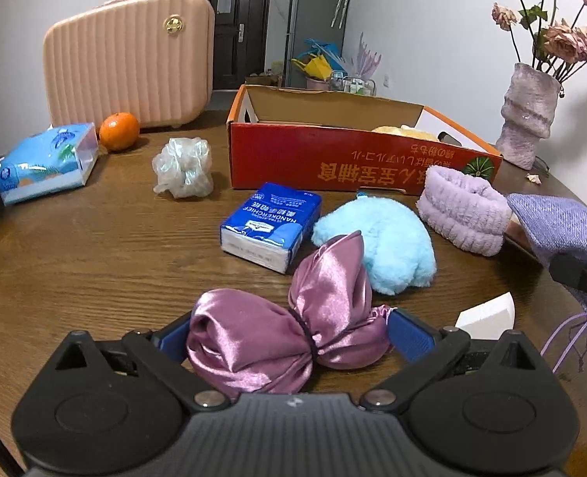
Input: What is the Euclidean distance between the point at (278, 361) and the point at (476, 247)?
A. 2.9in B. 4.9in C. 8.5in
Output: C
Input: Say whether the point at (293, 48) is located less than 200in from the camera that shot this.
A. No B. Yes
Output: B
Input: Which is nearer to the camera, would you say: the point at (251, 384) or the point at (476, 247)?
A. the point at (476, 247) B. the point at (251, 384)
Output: B
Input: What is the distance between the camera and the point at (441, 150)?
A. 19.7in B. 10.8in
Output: B
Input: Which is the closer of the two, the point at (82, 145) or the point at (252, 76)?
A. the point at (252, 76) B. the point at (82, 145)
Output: B
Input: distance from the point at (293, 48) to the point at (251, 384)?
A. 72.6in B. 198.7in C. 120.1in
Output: C
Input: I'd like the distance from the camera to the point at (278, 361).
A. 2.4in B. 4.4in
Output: B
